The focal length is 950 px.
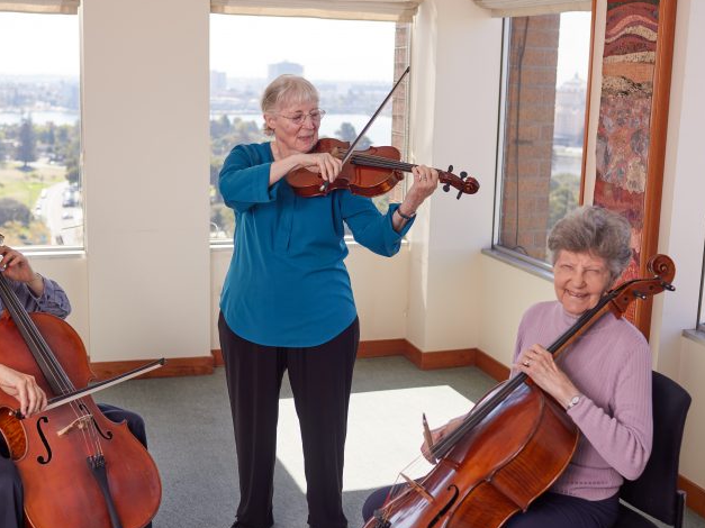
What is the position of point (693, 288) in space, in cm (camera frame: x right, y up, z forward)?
(118, -8, 333)

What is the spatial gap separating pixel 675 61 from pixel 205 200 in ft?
7.48

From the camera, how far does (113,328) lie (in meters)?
4.55

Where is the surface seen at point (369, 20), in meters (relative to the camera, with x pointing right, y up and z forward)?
(0.08, 1.23, 4.82)

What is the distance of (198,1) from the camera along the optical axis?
14.4ft

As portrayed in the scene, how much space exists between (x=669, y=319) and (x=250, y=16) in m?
2.53

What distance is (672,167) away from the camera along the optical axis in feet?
10.6

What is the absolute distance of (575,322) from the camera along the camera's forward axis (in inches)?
85.9

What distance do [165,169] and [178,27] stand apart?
660 millimetres

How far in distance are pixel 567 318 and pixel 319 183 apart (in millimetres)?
804

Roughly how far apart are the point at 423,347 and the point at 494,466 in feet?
9.45

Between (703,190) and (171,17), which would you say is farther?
(171,17)

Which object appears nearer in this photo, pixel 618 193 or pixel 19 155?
pixel 618 193

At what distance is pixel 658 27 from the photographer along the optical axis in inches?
126

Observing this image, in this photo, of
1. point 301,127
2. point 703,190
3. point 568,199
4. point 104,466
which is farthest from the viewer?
point 568,199

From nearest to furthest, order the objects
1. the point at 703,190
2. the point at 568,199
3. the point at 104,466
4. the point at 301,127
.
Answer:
the point at 104,466 < the point at 301,127 < the point at 703,190 < the point at 568,199

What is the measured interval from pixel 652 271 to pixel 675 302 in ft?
4.15

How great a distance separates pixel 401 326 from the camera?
5.11m

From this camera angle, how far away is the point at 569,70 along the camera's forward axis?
4217 mm

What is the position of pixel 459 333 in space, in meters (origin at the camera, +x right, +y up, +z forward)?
(0.55, -0.36, 4.92)

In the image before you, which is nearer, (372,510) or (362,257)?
(372,510)

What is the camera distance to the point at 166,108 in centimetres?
444

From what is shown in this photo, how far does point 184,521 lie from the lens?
3.16 meters
